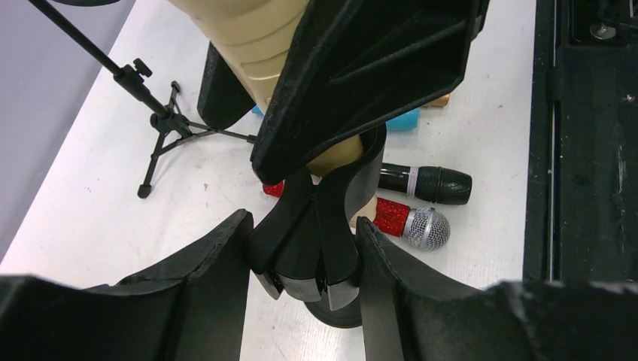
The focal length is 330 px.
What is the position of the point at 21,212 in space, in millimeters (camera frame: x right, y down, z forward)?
(-464, 44, 505)

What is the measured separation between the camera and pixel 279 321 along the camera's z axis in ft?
1.295

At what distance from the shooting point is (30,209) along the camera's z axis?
1.654ft

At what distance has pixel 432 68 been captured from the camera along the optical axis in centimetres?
11.7

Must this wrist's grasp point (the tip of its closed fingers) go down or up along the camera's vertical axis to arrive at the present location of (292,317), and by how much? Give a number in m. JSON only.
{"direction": "down", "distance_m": 0.145}

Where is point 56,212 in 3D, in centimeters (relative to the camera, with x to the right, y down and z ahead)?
(-40.0, 4.3, 49.5)

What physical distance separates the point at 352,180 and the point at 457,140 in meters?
0.348

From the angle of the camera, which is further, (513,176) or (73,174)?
(73,174)

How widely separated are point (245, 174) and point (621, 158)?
1.560ft

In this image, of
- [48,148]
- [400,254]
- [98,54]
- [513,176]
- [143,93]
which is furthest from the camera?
[48,148]

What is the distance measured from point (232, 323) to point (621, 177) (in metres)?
0.481

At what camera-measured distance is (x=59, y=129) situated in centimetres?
54.2

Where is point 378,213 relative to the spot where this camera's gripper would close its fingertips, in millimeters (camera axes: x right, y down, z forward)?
(77, 17, 231)

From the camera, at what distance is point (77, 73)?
558 mm

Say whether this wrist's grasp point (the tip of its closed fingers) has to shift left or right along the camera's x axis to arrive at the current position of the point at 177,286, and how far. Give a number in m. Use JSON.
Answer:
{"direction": "left", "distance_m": 0.024}

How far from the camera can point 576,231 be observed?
14.69 inches

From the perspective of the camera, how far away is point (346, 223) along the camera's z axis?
0.405 feet

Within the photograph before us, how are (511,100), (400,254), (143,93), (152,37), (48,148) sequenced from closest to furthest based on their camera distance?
(400,254)
(143,93)
(511,100)
(48,148)
(152,37)

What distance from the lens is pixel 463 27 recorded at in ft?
0.328

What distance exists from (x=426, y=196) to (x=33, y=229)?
575 millimetres

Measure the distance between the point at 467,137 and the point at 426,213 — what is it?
0.138m

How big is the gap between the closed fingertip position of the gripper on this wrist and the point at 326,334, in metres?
0.282

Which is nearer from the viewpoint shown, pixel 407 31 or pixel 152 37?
pixel 407 31

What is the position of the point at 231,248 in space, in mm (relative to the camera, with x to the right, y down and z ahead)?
(-28, 21, 105)

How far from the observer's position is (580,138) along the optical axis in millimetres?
405

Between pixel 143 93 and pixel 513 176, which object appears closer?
pixel 143 93
